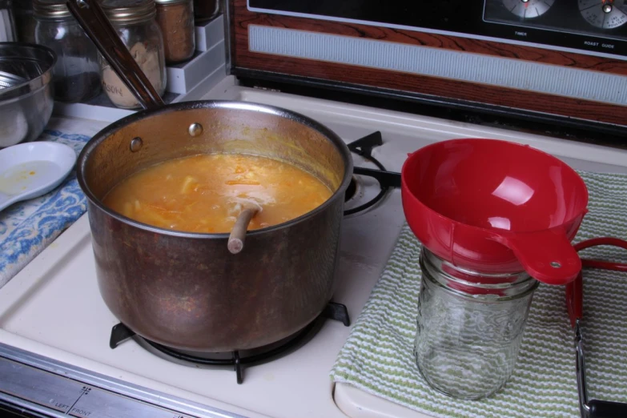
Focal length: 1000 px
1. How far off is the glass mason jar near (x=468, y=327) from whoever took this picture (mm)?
754 mm.
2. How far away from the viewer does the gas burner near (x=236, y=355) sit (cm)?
76.9 cm.
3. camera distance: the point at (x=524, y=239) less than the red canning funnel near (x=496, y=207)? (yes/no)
Yes.
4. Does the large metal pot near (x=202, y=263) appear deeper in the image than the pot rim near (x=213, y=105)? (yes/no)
No.
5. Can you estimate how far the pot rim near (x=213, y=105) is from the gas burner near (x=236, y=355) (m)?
0.245 m.
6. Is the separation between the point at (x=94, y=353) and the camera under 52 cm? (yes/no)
No.
